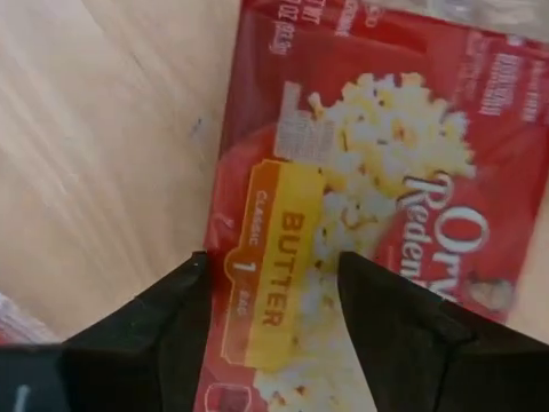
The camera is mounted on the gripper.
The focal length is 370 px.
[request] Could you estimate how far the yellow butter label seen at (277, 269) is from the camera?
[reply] About 106 mm from the camera.
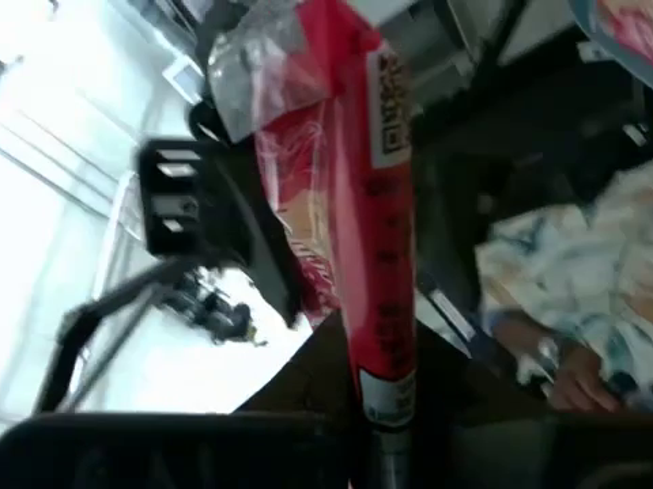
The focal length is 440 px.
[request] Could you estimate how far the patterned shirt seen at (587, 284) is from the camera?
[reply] About 2064 mm from the camera.
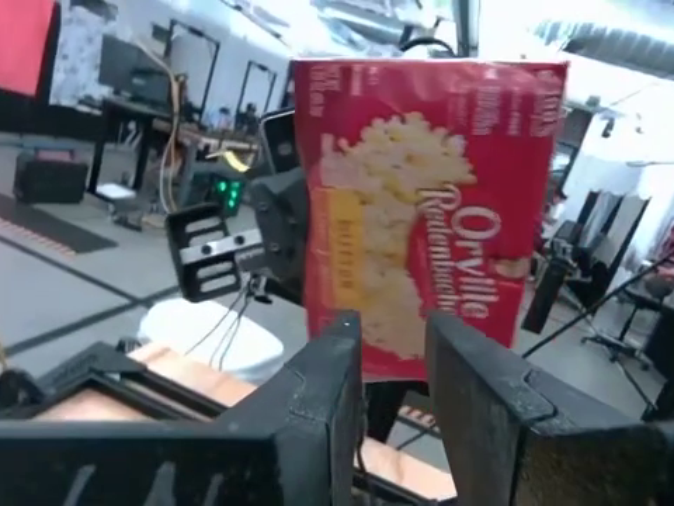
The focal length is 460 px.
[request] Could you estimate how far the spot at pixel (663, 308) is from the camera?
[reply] About 4445 mm from the camera.
